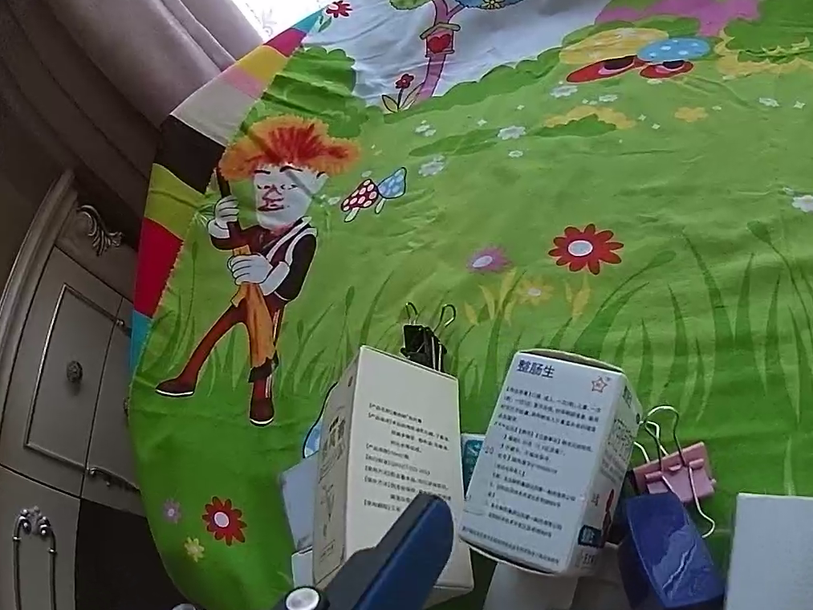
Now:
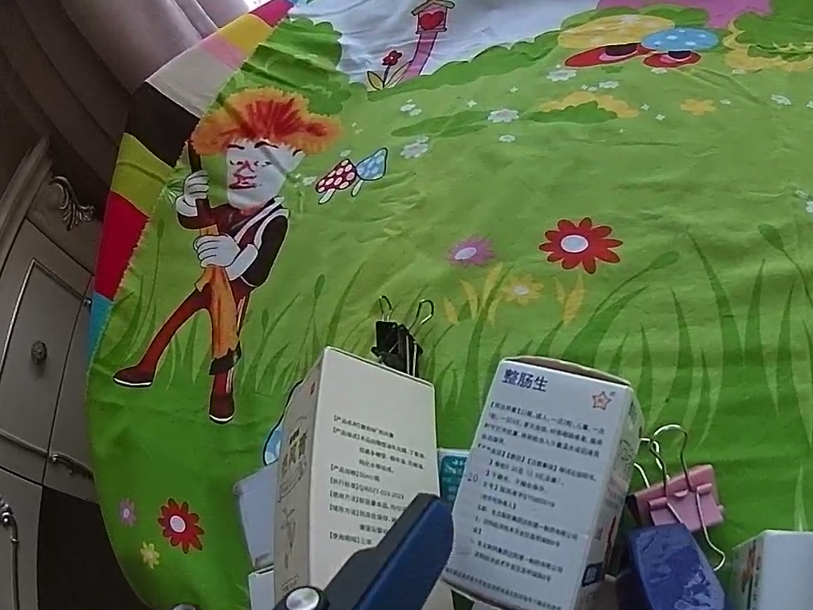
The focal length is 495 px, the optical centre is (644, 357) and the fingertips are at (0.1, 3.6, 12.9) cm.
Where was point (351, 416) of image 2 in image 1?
[384, 403]
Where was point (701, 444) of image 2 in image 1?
[695, 423]
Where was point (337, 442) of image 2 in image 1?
[372, 425]
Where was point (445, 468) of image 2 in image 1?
[468, 450]
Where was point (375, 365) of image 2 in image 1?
[405, 362]
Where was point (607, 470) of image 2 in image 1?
[602, 443]
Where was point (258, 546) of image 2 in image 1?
[300, 529]
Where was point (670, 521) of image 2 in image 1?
[663, 491]
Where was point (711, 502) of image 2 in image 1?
[703, 476]
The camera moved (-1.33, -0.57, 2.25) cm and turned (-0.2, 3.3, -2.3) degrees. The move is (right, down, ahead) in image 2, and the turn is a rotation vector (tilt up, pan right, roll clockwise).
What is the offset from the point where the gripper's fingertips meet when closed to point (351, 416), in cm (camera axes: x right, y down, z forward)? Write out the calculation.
Same point in image 1: (384, 403)
Lens distortion: too large to triangulate
Estimated depth ≈ 14.4 cm
Right of the camera ≈ -9.8 cm
Down from the camera ≈ 2.0 cm
Offset = (right, down, depth) − fingertips = (-9.8, 2.0, 14.4) − (0.1, 3.6, 12.9) = (-9.9, -1.6, 1.5) cm
Would closing now pinch that exact spot? no
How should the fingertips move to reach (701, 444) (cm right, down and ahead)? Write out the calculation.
Same point in image 1: (695, 423)
Lens distortion: small
Corrected for the turn = (695, 423) rotated by (0.2, -3.3, 2.3) degrees = (664, 422)
Disparity in x = 664 − 701 = -37 px
Pixels from centre = 664 − 644 = 20 px
Depth = (focal length × move right − pixels from centre × move ahead) ÷ disparity = (495 × (-1.33) − 20 × 2.25) ÷ (-37) = (-658.35 − 45) ÷ (-37) = -703.35 ÷ (-37) = 19.0 cm
Right of the camera = (x − centre x) × depth ÷ focal length = (701 − 644) × 19.0 ÷ 495 = 2.2 cm
Down from the camera = (y − centre y) × depth ÷ focal length = (444 − 357) × 19.0 ÷ 495 = 3.3 cm
Offset = (right, down, depth) − fingertips = (2.2, 3.3, 19.0) − (0.1, 3.6, 12.9) = (2.1, -0.3, 6.1) cm
Would closing now pinch that exact spot? no
